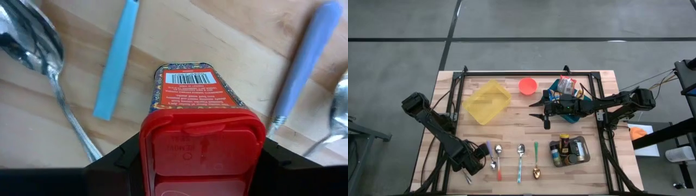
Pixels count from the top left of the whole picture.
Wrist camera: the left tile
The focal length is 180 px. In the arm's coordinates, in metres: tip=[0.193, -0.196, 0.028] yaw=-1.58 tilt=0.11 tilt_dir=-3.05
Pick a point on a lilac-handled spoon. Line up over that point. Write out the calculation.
Lilac-handled spoon: pixel (304, 60)
Where the gripper would land: (192, 130)
Gap right in the image ≈ 0.085 m
Gap up in the image ≈ 0.035 m
Image right, in the arm's axes = (cos(yaw), sin(yaw)) = (cos(-1.58), sin(-1.58)) = (-0.009, -1.000)
Image up, in the arm's axes = (-sin(yaw), cos(yaw)) = (1.000, -0.009)
Move = gap right · image right + gap up · image up = 0.085 · (-0.009, -1.000) + 0.035 · (1.000, -0.009) = (0.034, -0.085) m
Target = tip + move = (0.193, -0.196) + (0.034, -0.085) = (0.227, -0.281) m
Distance to move = √(0.034² + (-0.085)²) = 0.092 m
Lined up to begin with (within 0.02 m)? 0.092 ≥ 0.02, so no
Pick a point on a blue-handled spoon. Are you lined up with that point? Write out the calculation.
Blue-handled spoon: pixel (117, 60)
Where the gripper would land: (192, 130)
Gap right in the image ≈ -0.051 m
Gap up in the image ≈ 0.035 m
Image right, in the arm's axes = (cos(yaw), sin(yaw)) = (cos(-1.58), sin(-1.58)) = (-0.009, -1.000)
Image up, in the arm's axes = (-sin(yaw), cos(yaw)) = (1.000, -0.009)
Move = gap right · image right + gap up · image up = -0.051 · (-0.009, -1.000) + 0.035 · (1.000, -0.009) = (0.035, 0.051) m
Target = tip + move = (0.193, -0.196) + (0.035, 0.051) = (0.228, -0.145) m
Distance to move = √(0.035² + 0.051²) = 0.062 m
Lined up (within 0.02 m)? 0.062 ≥ 0.02, so no
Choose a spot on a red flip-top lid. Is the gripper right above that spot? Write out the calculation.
Red flip-top lid: pixel (197, 135)
Where the gripper would land: (192, 130)
Gap right in the image ≈ -0.002 m
Gap up in the image ≈ 0.027 m, after correcting for the viewing angle (in raw pixels, the point is below the landing spot)
Image right, in the arm's axes = (cos(yaw), sin(yaw)) = (cos(-1.58), sin(-1.58)) = (-0.009, -1.000)
Image up, in the arm's axes = (-sin(yaw), cos(yaw)) = (1.000, -0.009)
Move = gap right · image right + gap up · image up = -0.002 · (-0.009, -1.000) + 0.027 · (1.000, -0.009) = (0.027, 0.002) m
Target = tip + move = (0.193, -0.196) + (0.027, 0.002) = (0.220, -0.194) m
Distance to move = √(0.027² + 0.002²) = 0.027 m
Lined up (within 0.02 m)? 0.027 ≥ 0.02, so no
